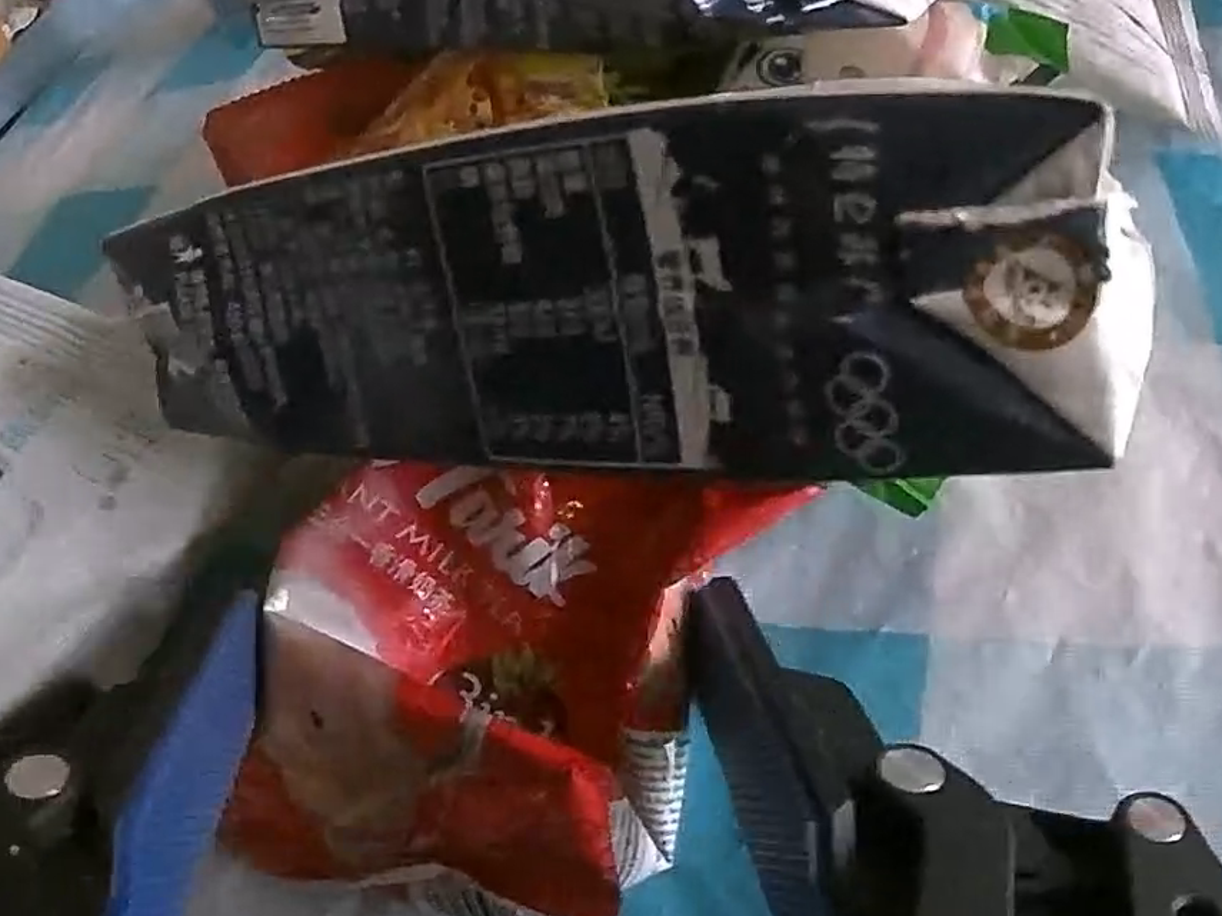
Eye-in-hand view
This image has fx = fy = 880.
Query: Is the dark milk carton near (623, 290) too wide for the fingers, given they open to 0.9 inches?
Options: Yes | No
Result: Yes
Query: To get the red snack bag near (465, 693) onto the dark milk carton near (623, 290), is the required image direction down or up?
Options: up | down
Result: up
